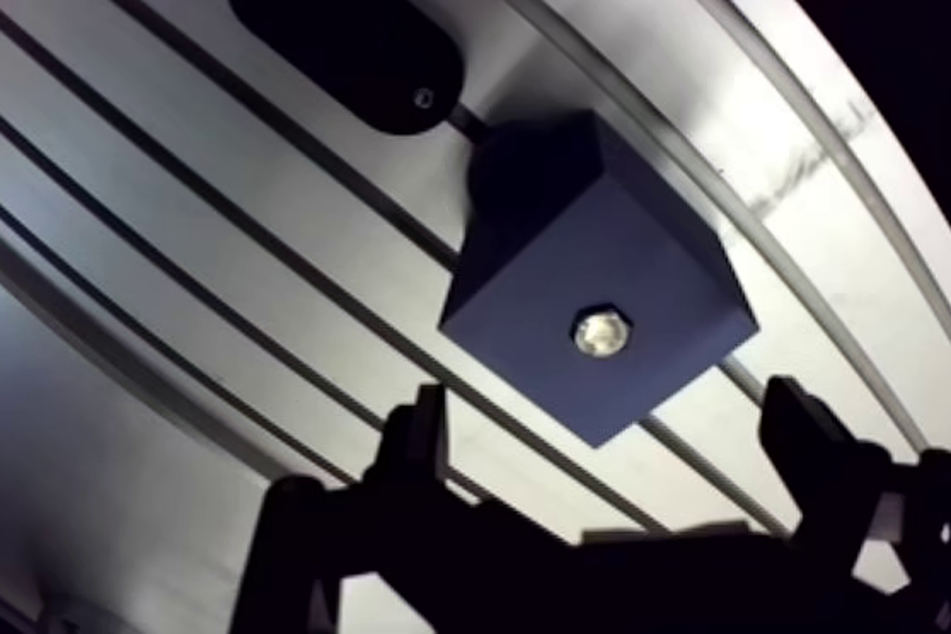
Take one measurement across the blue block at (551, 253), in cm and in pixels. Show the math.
True span ≈ 11.0 cm
Endpoints: (470, 170), (680, 386)
Span in the image = √((680 − 470)² + (386 − 170)²) = 301 px
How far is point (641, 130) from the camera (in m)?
0.237
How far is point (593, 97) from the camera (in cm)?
23.3
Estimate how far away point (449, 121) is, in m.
0.245
